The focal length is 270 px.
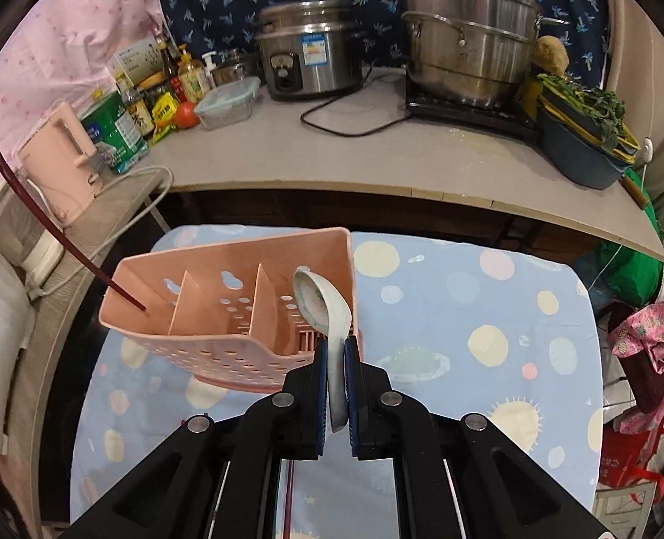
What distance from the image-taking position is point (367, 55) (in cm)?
67.5

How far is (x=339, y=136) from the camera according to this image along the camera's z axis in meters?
0.44

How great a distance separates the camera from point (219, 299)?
0.707 feet

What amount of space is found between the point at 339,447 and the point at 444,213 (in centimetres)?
38.1

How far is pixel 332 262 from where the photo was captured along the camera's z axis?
0.575 feet

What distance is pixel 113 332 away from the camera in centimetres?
31.3

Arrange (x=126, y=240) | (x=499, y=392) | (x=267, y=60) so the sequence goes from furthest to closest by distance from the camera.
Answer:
1. (x=267, y=60)
2. (x=126, y=240)
3. (x=499, y=392)

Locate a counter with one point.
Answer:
[335, 159]

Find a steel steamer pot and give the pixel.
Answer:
[467, 53]

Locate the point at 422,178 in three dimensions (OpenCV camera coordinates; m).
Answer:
(0.128, -0.130, 0.358)

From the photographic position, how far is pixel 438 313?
0.894 feet

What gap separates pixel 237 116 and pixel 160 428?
2.002 ft

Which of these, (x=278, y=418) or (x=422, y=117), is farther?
(x=422, y=117)

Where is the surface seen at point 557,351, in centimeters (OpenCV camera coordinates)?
(25.6, 9.0, 22.2)

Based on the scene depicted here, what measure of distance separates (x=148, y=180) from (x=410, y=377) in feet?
1.74

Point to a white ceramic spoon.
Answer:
[324,309]

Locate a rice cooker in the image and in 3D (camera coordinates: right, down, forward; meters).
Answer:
(313, 49), at (-0.042, -0.471, 0.443)

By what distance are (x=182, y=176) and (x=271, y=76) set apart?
12.46 inches

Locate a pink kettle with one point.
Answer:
(65, 159)

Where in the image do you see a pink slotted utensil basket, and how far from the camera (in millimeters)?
(229, 336), 131 millimeters

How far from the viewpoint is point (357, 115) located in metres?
0.49

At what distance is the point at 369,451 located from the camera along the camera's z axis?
6.1 cm
